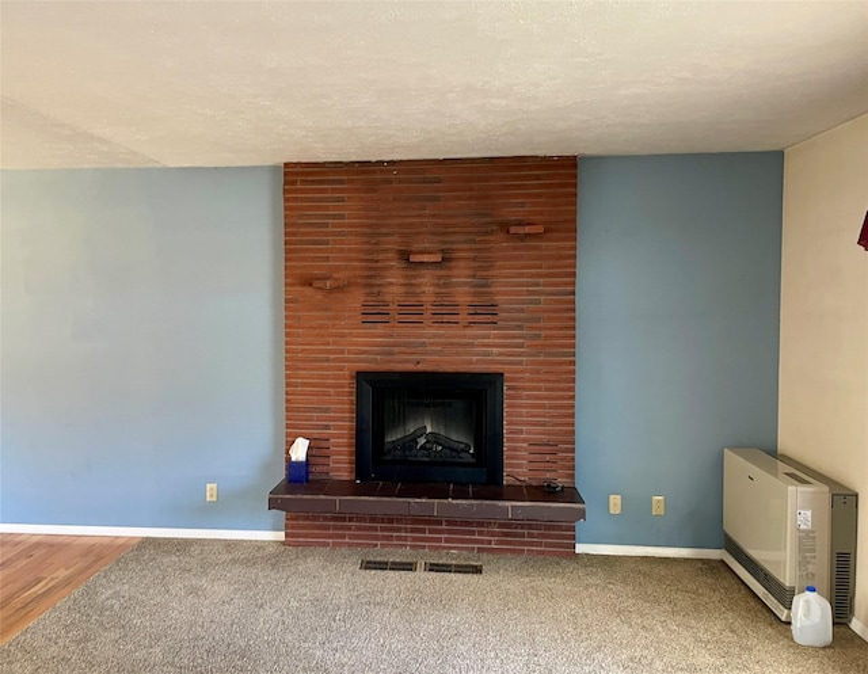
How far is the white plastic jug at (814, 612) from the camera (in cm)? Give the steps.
Opposite edges: (811, 585), (811, 646)
True size ≈ 26.1 cm
Apparent size = 646 - 585 = 61 px
Focal length ≈ 570 px
Depth = focal length * true size / apparent size = 570 * 26.1 / 61 = 243.9 cm
